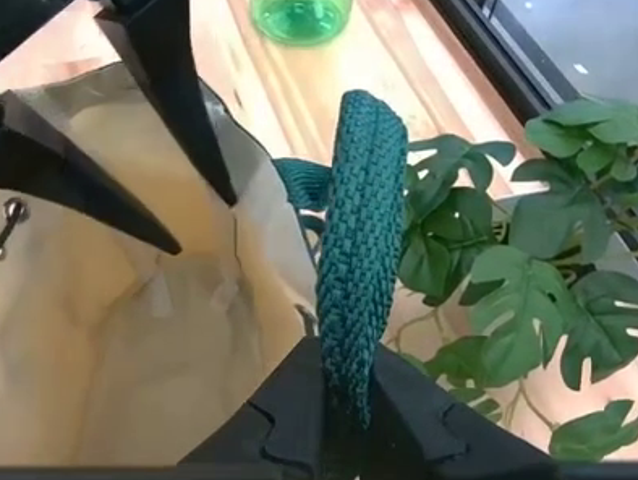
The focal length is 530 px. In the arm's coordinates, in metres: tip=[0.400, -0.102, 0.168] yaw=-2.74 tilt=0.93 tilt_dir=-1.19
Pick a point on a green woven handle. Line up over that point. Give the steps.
Green woven handle: at (345, 323)
Spot straight below the gripper: (340, 356)
Error right in the image ≈ -0.002 m
Error up in the image ≈ -0.004 m
Image right, in the arm's axes = (cos(yaw), sin(yaw)) = (cos(-2.74), sin(-2.74)) = (-0.920, -0.391)
Image up, in the arm's axes = (-sin(yaw), cos(yaw)) = (0.391, -0.920)
Move = error right × image right + error up × image up = -0.002 × (-0.920, -0.391) + (-0.004) × (0.391, -0.920) = (0.000, 0.004) m
Goal = tip + move = (0.400, -0.102) + (0.000, 0.004) = (0.400, -0.098) m
Distance to move = √(0.000² + 0.004²) = 0.004 m
Lined up already (within 0.02 m)? 0.004 < 0.02, so yes
